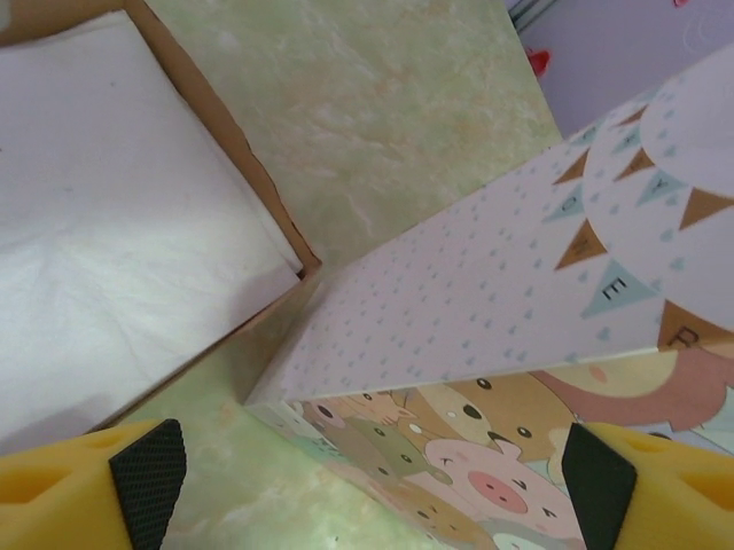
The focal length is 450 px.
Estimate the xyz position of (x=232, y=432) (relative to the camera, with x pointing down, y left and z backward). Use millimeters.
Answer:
(98, 83, -278)

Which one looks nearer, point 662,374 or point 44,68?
point 662,374

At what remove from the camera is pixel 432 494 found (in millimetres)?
233

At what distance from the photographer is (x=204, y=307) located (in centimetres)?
26.4

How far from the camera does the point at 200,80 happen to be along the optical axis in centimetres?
27.6

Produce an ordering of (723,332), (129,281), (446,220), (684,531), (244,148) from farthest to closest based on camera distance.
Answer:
(244,148) → (129,281) → (446,220) → (723,332) → (684,531)

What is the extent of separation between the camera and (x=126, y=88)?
0.893ft

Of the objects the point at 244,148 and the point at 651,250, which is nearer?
the point at 651,250

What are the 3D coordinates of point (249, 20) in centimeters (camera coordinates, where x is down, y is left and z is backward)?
(-21.6, 10.0, -37.9)

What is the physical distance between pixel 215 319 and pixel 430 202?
9.88 inches

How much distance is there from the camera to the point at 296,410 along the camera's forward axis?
0.237 m

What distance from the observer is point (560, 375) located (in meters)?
0.113

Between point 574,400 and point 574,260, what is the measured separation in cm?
3.8

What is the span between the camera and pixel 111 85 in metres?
0.268

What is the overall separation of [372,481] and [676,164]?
0.235m

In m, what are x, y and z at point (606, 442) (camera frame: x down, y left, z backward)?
(0.030, -0.042, -0.079)

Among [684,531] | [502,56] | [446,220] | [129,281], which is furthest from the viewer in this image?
[502,56]

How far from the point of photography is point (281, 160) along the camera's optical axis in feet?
1.169

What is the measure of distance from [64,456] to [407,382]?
0.105 metres

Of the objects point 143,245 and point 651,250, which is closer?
point 651,250

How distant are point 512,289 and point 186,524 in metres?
0.228

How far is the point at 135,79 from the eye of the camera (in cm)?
27.6

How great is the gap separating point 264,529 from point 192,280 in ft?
0.517
